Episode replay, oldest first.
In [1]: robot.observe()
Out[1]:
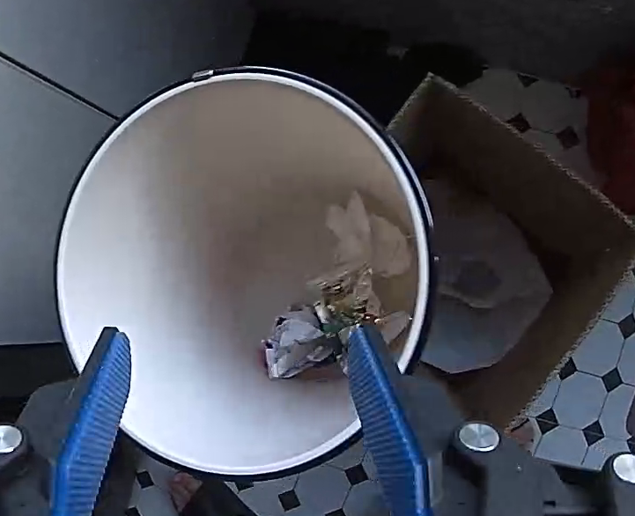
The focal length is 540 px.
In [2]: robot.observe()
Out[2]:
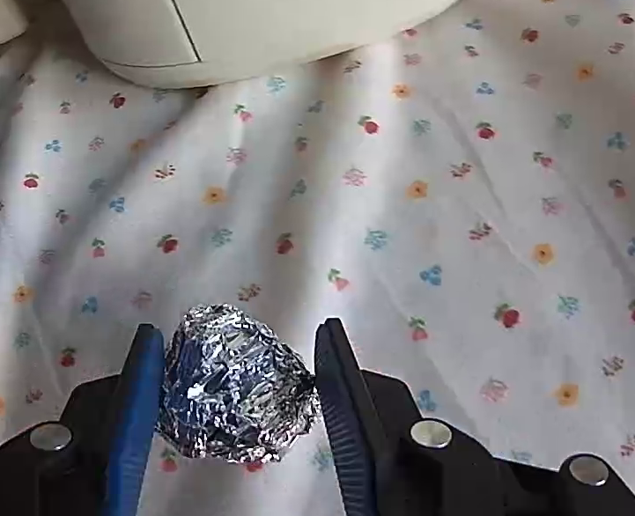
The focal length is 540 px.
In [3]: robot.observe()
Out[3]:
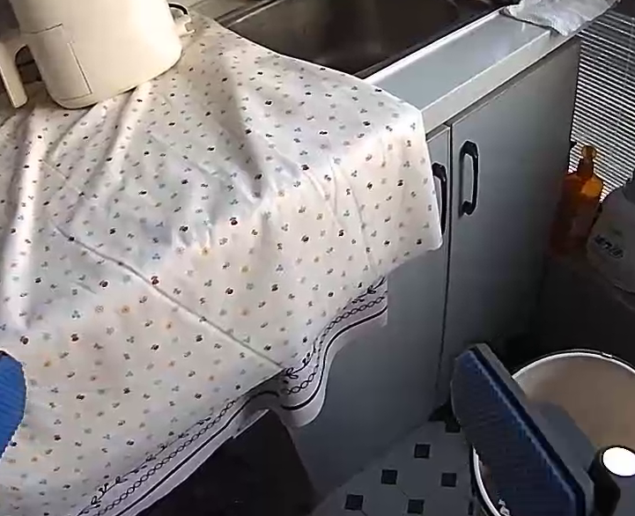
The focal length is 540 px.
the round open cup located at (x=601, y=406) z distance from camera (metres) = 0.609
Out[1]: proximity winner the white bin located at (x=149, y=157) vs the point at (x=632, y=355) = white bin located at (x=149, y=157)
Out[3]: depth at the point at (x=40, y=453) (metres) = 0.469
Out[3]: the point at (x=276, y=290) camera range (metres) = 0.537
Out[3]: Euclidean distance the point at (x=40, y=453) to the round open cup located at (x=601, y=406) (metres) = 0.650
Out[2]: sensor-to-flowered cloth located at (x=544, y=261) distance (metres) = 0.169
